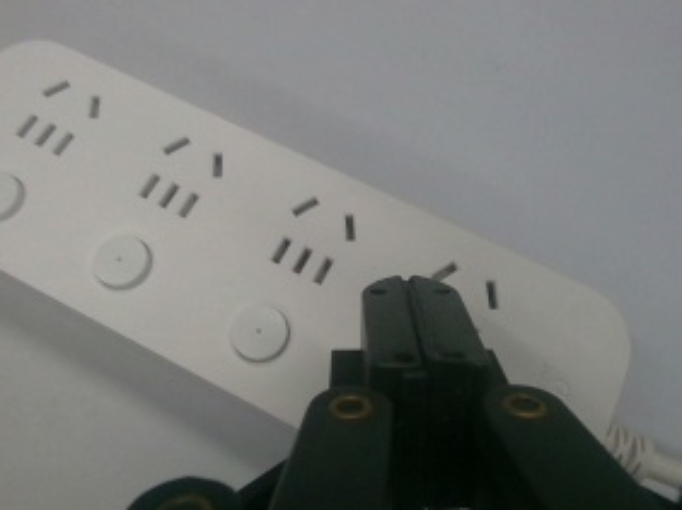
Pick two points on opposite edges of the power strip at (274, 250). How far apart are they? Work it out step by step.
Real size: about 6.7 cm
Edges: (213, 384), (316, 162)
Size in the image = sqrt((316 - 213)^2 + (384 - 162)^2) = 245 px
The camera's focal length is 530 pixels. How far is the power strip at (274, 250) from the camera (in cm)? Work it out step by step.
Depth = focal length * real size / size in the image = 530 * 6.7 / 245 = 14.5 cm
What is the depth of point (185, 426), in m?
0.158
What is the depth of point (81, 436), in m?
0.156
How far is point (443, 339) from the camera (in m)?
0.083
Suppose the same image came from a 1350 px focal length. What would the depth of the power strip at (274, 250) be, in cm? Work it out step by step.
Depth = focal length * real size / size in the image = 1350 * 6.7 / 245 = 36.9 cm
